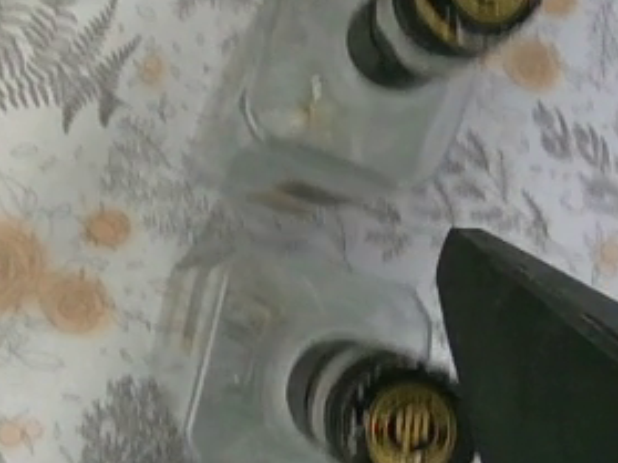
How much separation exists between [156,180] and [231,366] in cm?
20.9

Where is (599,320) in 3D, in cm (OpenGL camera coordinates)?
(3.1, -0.9, -11.0)

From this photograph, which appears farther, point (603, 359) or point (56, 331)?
point (56, 331)

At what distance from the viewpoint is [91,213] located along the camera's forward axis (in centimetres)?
45.9

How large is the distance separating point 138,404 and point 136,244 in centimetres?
7.6

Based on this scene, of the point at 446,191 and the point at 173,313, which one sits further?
the point at 446,191

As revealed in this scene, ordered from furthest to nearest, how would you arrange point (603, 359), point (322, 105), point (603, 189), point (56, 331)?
point (603, 189), point (56, 331), point (322, 105), point (603, 359)

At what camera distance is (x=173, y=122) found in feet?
1.54

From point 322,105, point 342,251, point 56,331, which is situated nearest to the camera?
point 322,105

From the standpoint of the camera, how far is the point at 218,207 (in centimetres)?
47.4

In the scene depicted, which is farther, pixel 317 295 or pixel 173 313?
pixel 173 313

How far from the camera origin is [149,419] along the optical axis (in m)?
0.46

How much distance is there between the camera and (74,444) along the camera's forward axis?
45.4 cm

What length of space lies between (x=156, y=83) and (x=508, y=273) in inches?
14.32

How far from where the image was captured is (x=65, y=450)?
0.45 metres

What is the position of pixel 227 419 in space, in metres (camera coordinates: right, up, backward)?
(-0.024, -0.052, -0.272)

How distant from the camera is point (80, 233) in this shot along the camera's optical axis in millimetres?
458

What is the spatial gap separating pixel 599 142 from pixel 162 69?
230 millimetres

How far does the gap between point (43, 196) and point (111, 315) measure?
67mm

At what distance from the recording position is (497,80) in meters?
0.51

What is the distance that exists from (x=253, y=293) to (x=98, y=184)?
200 mm

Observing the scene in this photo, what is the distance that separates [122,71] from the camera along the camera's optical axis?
0.47 m

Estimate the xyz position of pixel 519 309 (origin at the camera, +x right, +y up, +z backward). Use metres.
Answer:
(0.025, -0.009, -0.125)
